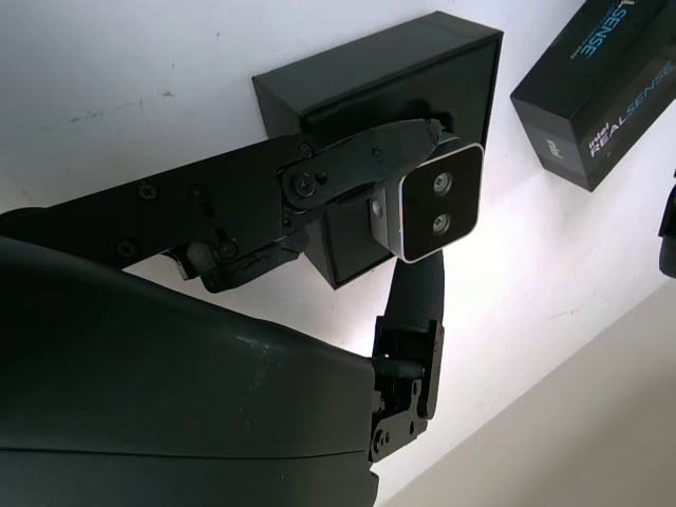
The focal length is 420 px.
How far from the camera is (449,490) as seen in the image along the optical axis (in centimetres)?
61.2

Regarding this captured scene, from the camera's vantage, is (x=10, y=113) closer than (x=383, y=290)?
Yes

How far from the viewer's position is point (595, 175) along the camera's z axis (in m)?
0.255

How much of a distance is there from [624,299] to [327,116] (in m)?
0.749

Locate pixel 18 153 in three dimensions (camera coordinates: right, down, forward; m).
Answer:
(-0.098, -0.030, 0.123)

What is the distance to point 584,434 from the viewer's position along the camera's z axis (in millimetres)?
670

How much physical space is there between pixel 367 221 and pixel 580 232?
330mm

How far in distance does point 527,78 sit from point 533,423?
617 millimetres

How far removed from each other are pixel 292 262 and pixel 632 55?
20.1 centimetres

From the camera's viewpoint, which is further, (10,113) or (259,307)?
(259,307)

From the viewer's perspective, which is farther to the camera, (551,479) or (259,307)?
(551,479)

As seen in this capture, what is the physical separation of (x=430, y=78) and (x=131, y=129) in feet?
0.336

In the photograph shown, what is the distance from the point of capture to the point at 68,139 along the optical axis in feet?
0.419

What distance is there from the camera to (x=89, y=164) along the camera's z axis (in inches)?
5.31

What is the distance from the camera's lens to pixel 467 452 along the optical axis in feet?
2.104

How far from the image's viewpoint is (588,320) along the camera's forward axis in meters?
0.639

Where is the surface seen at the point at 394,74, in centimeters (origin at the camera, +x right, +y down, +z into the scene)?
(1.6, -5.9, 13.6)

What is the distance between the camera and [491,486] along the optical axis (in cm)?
62.1

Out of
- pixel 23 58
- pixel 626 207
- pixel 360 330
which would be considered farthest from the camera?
pixel 626 207

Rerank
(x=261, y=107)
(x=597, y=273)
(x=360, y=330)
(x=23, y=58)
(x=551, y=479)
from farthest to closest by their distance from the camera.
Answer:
1. (x=551, y=479)
2. (x=597, y=273)
3. (x=360, y=330)
4. (x=261, y=107)
5. (x=23, y=58)

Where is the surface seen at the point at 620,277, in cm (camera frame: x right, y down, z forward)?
(39.3, 3.3, 59.2)

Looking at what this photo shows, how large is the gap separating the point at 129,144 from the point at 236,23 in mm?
53

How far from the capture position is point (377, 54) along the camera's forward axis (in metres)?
0.146
